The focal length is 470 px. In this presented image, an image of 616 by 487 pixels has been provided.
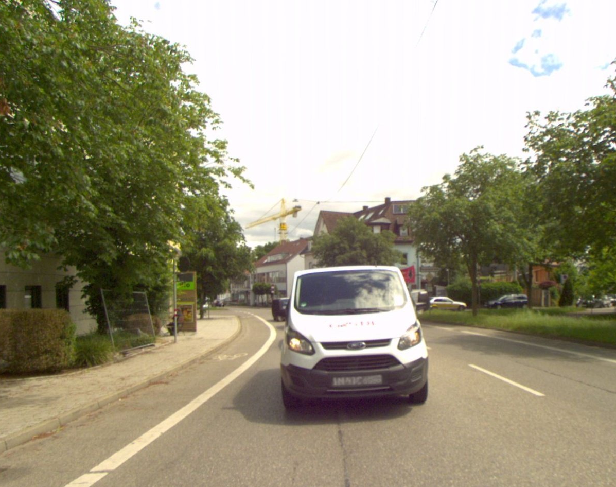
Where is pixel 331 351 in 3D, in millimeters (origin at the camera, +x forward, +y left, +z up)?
(5446, -289, -1286)

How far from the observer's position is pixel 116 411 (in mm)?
7692

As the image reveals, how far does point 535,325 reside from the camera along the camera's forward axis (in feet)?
59.6

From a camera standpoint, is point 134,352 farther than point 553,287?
No

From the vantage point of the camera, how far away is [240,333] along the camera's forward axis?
21.9 m

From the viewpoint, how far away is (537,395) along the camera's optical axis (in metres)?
6.86

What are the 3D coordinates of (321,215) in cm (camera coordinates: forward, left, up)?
(6443, -206, 356)

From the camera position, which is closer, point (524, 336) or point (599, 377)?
point (599, 377)

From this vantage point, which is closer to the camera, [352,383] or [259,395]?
[352,383]

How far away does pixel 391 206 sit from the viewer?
185 feet

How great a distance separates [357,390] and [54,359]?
795 cm

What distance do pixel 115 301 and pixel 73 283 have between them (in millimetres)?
1254

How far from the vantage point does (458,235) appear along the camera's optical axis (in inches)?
951

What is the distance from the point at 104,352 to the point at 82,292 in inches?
115

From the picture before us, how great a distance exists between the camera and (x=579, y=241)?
55.0 feet

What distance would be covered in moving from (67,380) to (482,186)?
21.1 m

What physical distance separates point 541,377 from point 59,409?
859 cm

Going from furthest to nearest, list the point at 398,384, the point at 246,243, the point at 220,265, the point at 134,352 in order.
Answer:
the point at 246,243
the point at 220,265
the point at 134,352
the point at 398,384

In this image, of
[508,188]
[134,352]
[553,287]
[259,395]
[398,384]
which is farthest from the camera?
[553,287]

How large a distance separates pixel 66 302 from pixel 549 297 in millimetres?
45134

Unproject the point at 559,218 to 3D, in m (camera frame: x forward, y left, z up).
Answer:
(14.93, -8.16, 0.80)

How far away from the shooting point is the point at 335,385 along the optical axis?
5.37 meters

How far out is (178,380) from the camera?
409 inches
